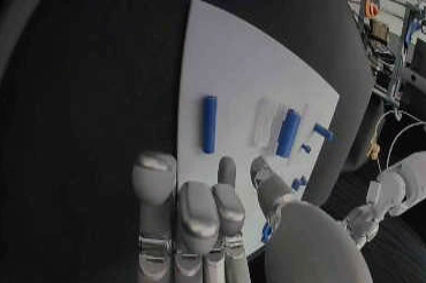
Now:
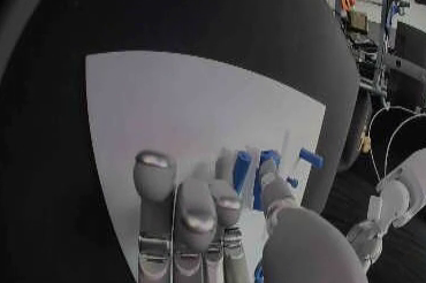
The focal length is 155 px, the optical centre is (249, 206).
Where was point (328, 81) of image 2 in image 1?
[344, 74]
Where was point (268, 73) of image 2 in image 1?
[299, 53]
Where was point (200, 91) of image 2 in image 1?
[255, 50]
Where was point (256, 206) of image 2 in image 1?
[279, 151]
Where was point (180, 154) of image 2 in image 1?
[235, 88]
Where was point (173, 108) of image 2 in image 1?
[237, 54]
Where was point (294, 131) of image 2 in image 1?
[312, 106]
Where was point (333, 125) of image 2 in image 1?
[344, 116]
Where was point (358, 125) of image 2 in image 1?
[369, 129]
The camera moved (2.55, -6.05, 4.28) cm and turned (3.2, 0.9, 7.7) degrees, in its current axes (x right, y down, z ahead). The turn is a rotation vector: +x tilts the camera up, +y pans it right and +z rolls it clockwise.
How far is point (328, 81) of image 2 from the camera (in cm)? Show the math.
Match in image 1: (344, 74)
Lens distortion: too large to triangulate
Estimated depth ≈ 27.3 cm
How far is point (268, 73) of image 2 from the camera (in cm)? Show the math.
Match in image 1: (299, 53)
Lens distortion: too large to triangulate
Estimated depth ≈ 15.5 cm
